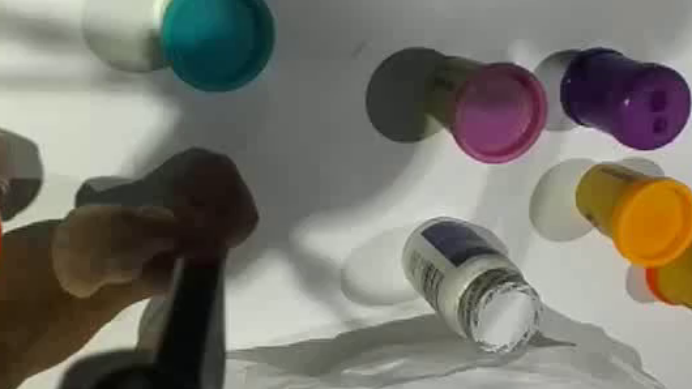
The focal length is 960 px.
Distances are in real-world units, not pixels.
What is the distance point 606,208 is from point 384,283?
0.131 metres

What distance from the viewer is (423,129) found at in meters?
0.526

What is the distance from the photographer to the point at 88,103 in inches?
18.27

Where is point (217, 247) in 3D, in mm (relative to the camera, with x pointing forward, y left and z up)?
(455, 62, -25)

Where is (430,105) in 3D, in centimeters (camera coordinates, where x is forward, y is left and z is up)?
(51.5, -4.5, 4.8)

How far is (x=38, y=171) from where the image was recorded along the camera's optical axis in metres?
0.467

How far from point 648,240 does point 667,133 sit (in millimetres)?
63

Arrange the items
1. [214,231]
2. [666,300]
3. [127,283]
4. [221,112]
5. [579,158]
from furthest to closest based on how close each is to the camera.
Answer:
[666,300], [579,158], [221,112], [214,231], [127,283]

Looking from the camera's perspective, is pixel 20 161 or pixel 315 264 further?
pixel 315 264

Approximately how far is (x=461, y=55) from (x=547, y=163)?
8.7 cm

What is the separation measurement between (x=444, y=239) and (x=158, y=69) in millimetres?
181

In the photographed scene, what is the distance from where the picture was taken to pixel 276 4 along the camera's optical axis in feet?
1.567

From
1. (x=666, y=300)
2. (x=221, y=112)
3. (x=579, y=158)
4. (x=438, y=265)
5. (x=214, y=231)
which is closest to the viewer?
(x=214, y=231)

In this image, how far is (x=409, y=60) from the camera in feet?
1.674

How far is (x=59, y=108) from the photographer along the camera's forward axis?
1.511ft

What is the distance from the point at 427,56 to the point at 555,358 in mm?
172

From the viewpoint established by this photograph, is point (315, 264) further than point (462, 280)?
Yes

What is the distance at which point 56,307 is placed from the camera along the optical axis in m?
0.426

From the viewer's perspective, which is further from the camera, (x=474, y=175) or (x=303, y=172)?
(x=474, y=175)

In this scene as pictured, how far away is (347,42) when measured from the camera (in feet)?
1.626

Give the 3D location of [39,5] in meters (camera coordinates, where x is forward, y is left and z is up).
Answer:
(0.442, 0.144, 0.089)

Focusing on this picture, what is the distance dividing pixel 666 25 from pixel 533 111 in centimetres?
12.5

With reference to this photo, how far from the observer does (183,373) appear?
12.3 cm
